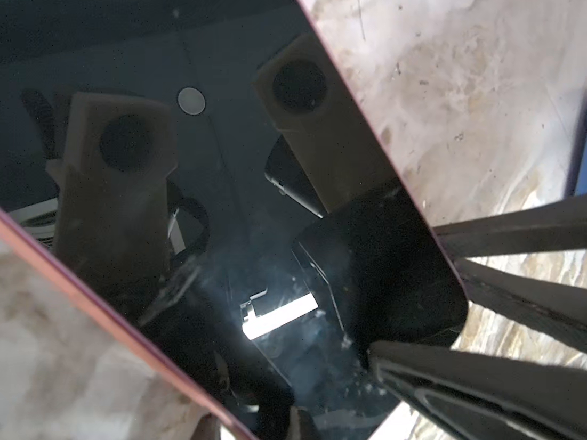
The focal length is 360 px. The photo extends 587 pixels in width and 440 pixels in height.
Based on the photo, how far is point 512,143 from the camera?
162 mm

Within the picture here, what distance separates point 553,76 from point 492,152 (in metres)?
0.049

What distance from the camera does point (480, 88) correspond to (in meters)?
0.146

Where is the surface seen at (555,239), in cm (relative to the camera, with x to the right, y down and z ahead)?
(6.6, 0.5, 9.8)

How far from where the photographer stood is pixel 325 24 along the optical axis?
10.5cm

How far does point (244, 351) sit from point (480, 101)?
0.126m

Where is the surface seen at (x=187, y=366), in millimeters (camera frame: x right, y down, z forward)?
(-25, 32, 80)

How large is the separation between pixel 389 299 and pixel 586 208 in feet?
0.166

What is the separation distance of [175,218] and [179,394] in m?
0.048

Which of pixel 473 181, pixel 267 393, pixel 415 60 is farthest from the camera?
pixel 473 181

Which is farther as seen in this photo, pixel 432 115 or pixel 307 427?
pixel 432 115

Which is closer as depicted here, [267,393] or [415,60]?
[267,393]

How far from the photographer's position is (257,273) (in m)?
0.085

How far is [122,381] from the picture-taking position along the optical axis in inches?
3.32

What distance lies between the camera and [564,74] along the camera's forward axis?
0.177 meters

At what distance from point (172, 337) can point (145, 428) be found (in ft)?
0.102

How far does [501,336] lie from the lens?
17.7 centimetres

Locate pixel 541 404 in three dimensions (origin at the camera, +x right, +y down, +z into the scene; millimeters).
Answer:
(45, 32, 70)

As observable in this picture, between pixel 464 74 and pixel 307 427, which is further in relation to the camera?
pixel 464 74

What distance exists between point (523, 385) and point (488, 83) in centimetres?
11.2

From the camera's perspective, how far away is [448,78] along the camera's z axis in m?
0.136

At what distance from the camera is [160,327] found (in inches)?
2.96

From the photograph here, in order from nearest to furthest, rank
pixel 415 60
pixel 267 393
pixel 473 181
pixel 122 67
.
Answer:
pixel 122 67
pixel 267 393
pixel 415 60
pixel 473 181
